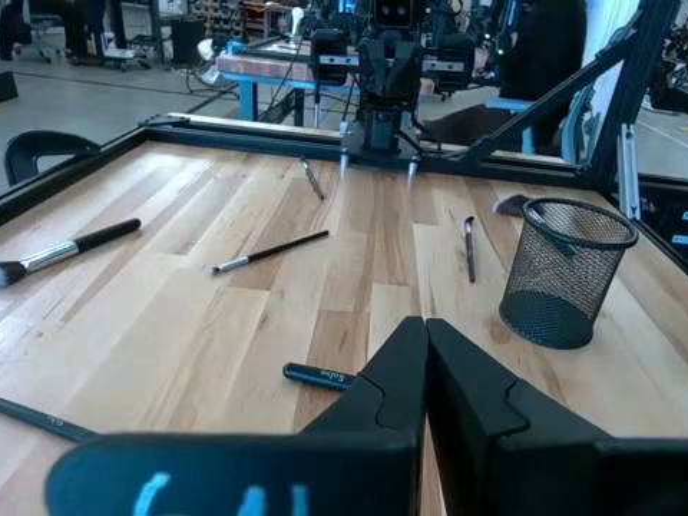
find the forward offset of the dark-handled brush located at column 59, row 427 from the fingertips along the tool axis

About 0.113 m

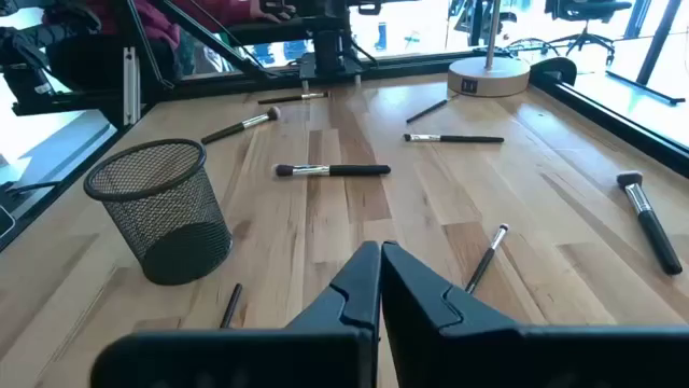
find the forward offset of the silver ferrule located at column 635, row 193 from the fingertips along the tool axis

About 0.222 m

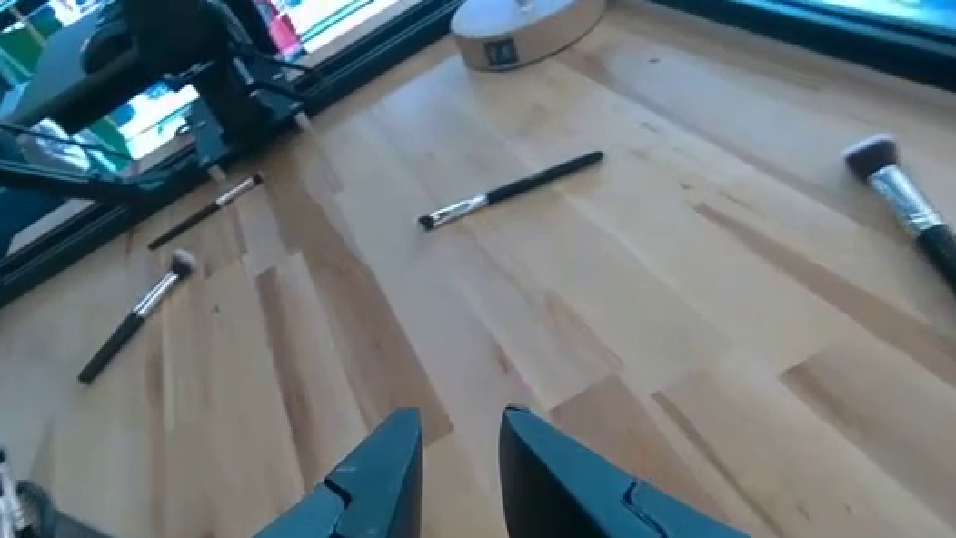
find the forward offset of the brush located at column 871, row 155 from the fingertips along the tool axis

About 0.206 m

